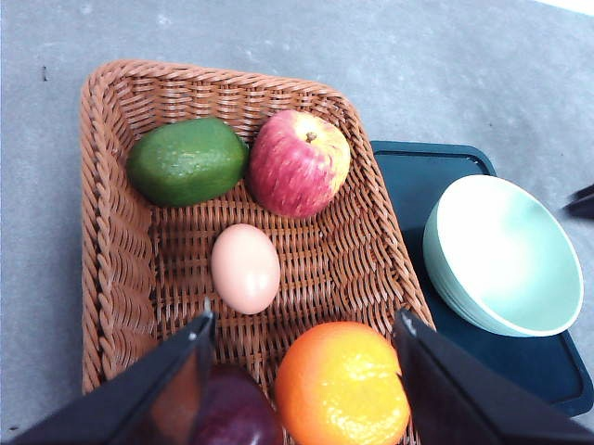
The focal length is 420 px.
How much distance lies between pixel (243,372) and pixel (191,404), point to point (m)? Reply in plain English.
Taking depth into account, pixel (243,372) and pixel (191,404) are 0.121 m apart.
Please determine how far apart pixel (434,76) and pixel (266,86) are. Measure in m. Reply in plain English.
The distance from pixel (434,76) to pixel (266,86) is 0.286 m.
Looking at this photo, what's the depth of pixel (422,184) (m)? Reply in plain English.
Pixel (422,184) sits 0.421 m from the camera.
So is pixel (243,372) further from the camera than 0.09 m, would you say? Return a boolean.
true
